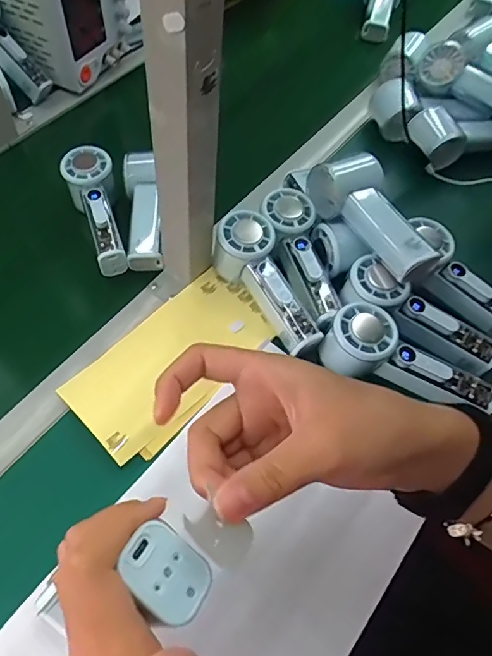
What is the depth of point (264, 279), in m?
0.447
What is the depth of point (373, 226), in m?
0.435
